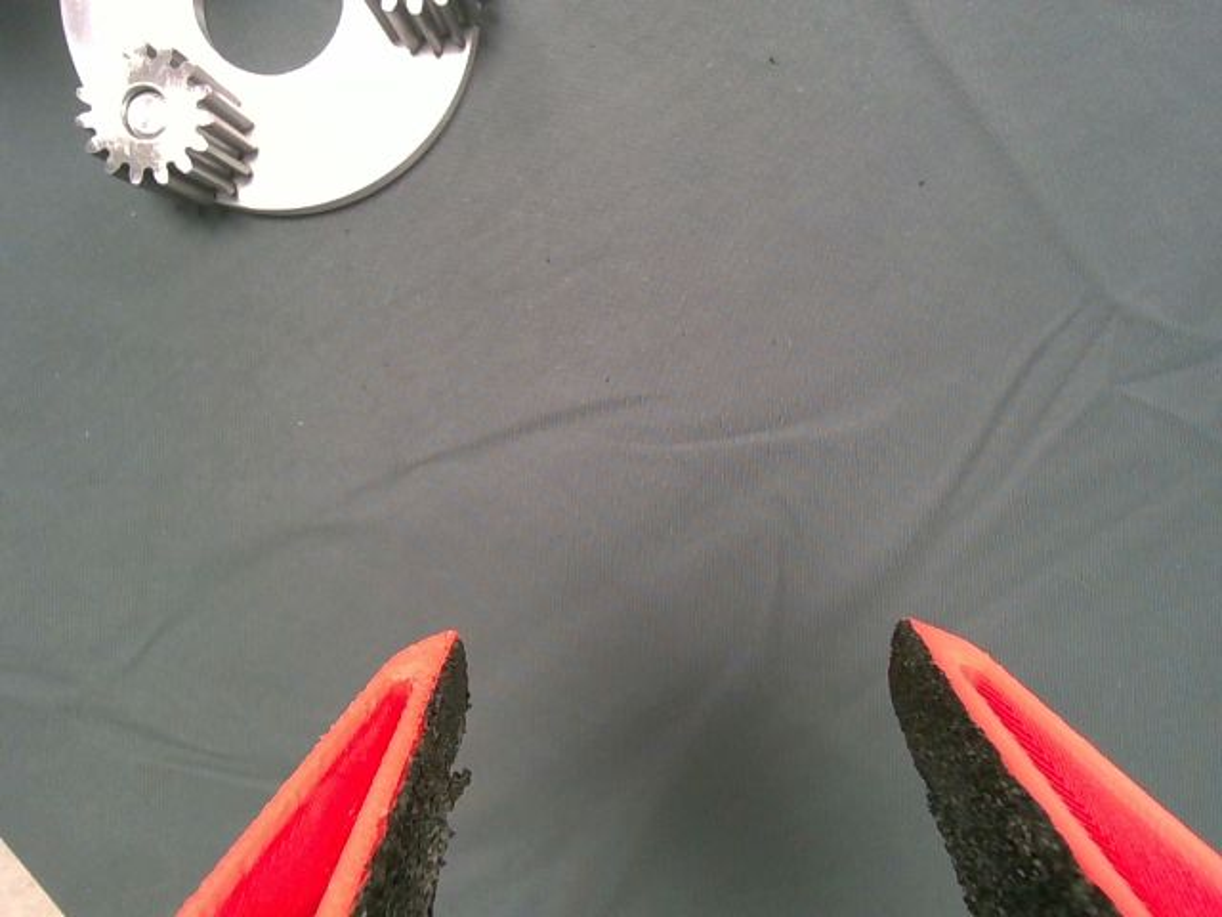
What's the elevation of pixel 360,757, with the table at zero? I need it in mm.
Approx. 188 mm
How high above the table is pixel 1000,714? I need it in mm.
Approx. 183 mm
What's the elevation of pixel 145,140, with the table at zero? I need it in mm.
Approx. 33 mm
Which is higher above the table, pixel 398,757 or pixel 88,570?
Pixel 398,757
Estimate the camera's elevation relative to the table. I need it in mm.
Approx. 256 mm
